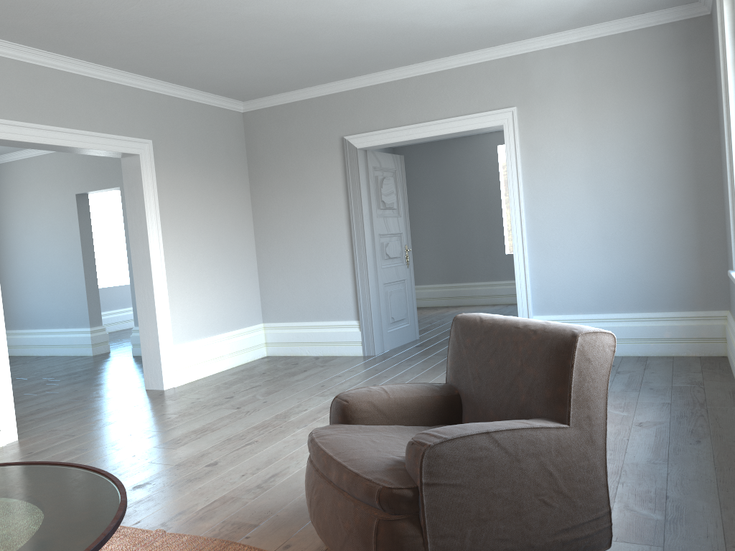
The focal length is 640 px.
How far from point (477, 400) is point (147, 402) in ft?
11.6

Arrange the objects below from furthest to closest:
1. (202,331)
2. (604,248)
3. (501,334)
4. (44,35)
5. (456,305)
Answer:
(456,305), (202,331), (604,248), (44,35), (501,334)

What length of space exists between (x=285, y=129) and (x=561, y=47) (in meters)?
2.83

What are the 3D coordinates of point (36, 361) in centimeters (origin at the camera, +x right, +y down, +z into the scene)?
(-419, 115, 805)

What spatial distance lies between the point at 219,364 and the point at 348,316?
136 cm

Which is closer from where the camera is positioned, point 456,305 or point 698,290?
point 698,290

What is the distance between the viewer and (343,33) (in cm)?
485

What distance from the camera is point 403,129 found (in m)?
6.03

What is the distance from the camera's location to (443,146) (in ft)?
33.1

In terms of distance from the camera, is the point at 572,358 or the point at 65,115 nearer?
the point at 572,358

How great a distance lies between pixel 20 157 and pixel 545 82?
6.85 metres

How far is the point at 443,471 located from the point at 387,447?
0.34m

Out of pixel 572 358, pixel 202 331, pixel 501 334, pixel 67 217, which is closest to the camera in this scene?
pixel 572 358

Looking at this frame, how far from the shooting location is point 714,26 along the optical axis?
15.3 feet

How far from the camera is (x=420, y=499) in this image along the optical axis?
1827mm

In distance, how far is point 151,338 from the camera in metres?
5.62

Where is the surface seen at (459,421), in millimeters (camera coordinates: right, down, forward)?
(376, 612, 2593)

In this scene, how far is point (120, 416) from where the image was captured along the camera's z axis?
15.7ft

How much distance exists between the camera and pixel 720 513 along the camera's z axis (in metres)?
2.40

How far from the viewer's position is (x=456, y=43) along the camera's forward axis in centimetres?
536

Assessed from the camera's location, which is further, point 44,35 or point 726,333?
point 726,333

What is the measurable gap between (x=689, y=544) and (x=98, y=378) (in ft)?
18.9

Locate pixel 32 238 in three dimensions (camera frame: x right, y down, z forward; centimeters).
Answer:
(-449, -44, 853)
